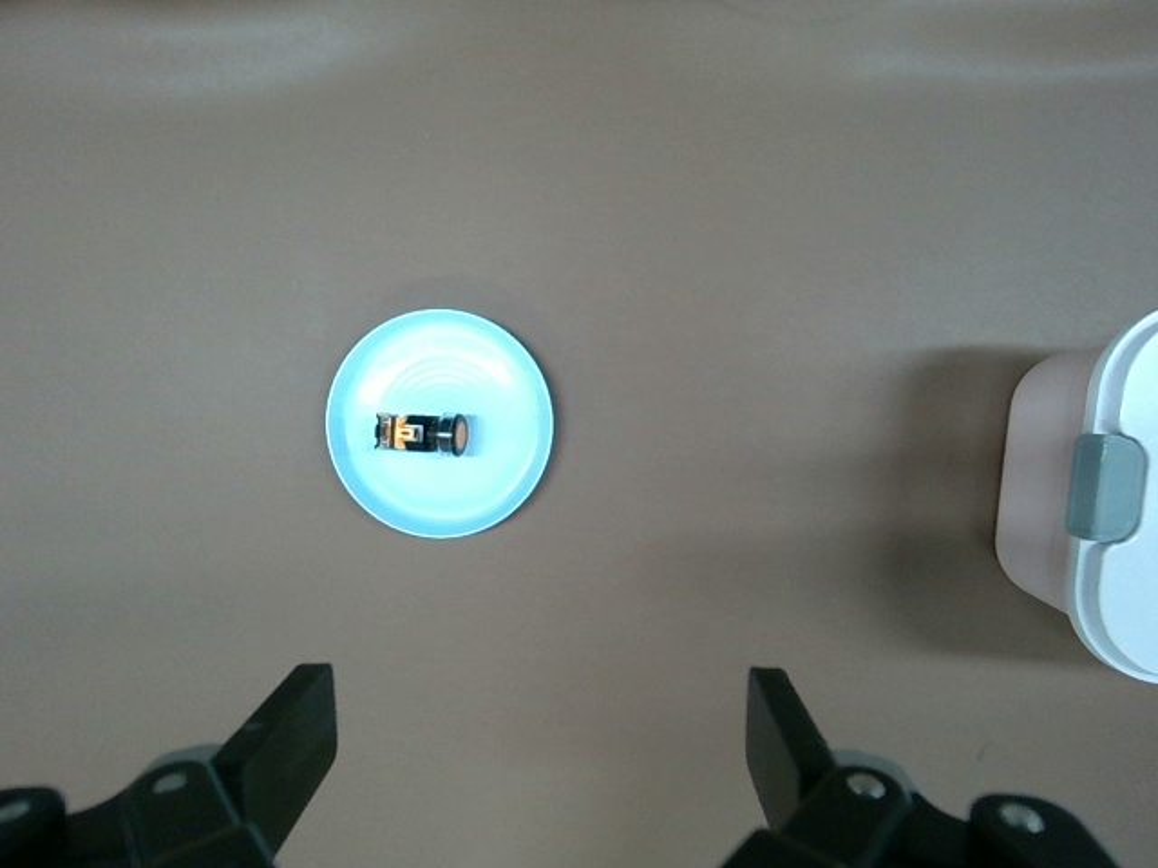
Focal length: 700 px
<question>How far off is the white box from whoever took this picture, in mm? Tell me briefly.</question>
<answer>About 424mm from the camera.</answer>
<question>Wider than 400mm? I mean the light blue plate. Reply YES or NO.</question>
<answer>NO</answer>
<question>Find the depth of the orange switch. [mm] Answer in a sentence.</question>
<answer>I'd estimate 551mm.</answer>
